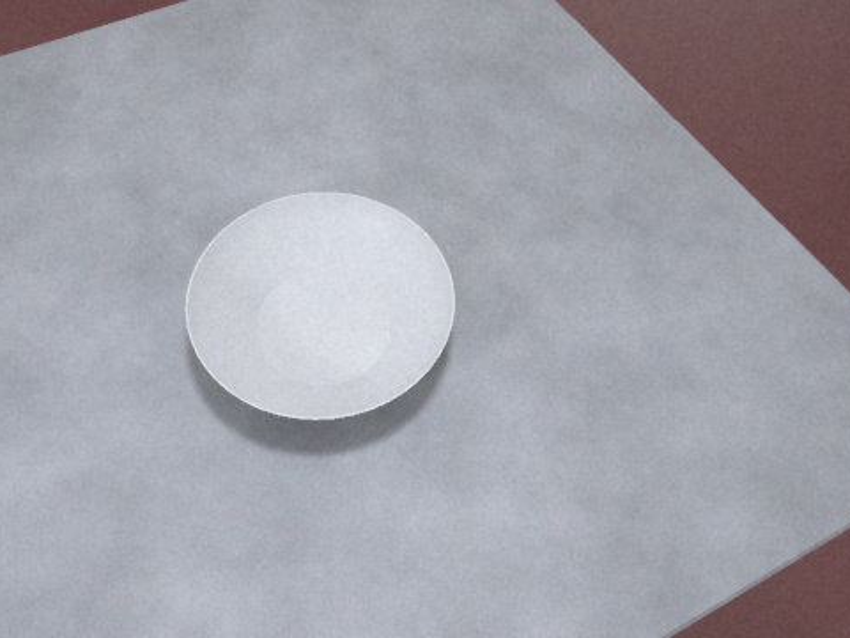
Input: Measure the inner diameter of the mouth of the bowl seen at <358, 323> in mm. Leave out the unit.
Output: 145
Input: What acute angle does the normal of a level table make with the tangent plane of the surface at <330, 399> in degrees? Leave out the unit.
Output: 50
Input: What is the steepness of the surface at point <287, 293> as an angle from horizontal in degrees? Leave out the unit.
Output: 0
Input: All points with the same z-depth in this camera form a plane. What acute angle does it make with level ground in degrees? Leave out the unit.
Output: 31
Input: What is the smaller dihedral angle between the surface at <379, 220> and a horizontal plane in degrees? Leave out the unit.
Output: 51
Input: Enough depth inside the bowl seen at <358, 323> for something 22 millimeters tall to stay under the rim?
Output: Yep
